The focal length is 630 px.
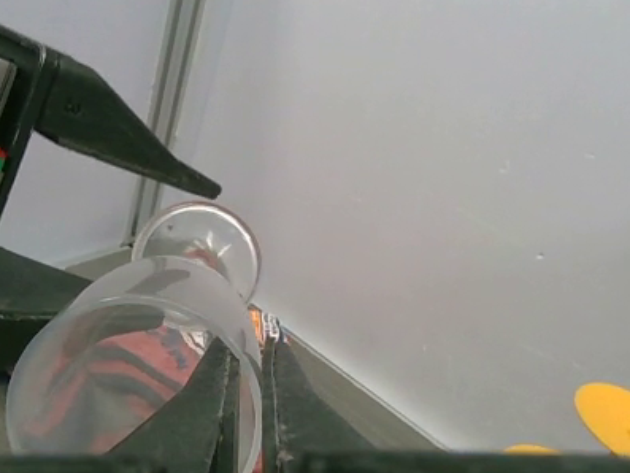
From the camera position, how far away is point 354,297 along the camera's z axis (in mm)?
731

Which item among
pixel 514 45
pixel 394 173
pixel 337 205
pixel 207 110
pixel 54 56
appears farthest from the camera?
pixel 207 110

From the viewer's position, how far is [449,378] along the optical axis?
2.243ft

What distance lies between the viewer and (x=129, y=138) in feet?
0.63

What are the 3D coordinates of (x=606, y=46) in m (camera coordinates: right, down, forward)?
(0.239, -0.155, 0.544)

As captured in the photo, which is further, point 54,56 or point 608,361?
point 608,361

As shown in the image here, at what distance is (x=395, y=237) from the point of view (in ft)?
2.25

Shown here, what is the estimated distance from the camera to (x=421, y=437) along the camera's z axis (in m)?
0.69

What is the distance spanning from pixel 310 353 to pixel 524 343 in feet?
0.81

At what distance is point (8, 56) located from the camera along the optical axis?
0.17m

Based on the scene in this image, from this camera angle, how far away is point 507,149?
60.4 centimetres

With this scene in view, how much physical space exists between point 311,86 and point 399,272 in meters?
0.23

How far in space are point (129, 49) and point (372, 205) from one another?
0.34m

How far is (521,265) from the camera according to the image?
24.32 inches

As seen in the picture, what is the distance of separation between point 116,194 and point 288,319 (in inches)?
11.37

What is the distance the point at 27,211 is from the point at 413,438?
1.707 feet

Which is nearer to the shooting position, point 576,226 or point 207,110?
point 576,226

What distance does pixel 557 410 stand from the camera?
62.6 cm

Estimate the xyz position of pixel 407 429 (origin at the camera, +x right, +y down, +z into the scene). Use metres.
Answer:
(0.101, 0.213, 0.687)

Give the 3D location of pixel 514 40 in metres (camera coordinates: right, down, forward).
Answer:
(0.176, -0.173, 0.581)

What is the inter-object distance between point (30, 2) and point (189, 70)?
0.730 ft

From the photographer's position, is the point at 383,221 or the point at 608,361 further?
the point at 383,221

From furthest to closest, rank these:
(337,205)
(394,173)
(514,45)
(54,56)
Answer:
(337,205)
(394,173)
(514,45)
(54,56)
